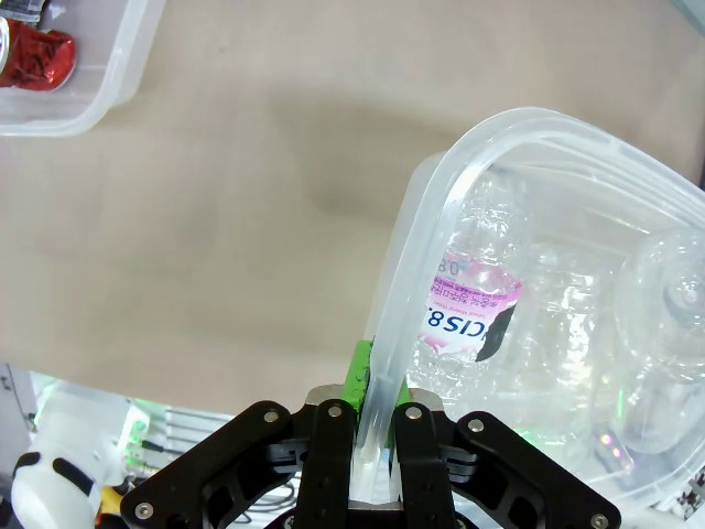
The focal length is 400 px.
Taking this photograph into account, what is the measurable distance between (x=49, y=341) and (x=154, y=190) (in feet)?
0.677

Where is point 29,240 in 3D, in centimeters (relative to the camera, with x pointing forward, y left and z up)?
(28.4, 30.0, 2.7)

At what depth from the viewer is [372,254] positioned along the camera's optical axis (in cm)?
34.7

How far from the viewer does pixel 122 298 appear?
321 millimetres

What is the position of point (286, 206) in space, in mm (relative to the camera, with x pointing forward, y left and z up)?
(319, 53, 52)

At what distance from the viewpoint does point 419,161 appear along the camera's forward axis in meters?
0.323

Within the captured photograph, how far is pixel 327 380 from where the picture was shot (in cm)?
38.9

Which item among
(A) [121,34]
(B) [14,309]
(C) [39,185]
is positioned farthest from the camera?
(B) [14,309]

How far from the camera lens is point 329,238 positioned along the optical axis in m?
0.335

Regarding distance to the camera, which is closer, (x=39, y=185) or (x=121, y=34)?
(x=121, y=34)

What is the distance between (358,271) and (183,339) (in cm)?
17.5

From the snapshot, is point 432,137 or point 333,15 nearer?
point 333,15

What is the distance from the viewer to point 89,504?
0.337 m

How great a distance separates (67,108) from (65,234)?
11.1cm

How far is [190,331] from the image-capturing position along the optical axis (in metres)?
0.345

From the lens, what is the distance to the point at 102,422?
1.441ft

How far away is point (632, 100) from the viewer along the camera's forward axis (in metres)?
0.332

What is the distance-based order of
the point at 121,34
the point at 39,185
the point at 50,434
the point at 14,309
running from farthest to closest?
1. the point at 50,434
2. the point at 14,309
3. the point at 39,185
4. the point at 121,34

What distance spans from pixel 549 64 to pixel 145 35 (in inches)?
13.81

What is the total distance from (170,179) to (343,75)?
160 millimetres

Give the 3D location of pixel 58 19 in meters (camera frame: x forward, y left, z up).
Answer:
(0.220, 0.248, 0.212)

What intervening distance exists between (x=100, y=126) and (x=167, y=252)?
0.405ft

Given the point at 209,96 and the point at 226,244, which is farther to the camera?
the point at 226,244
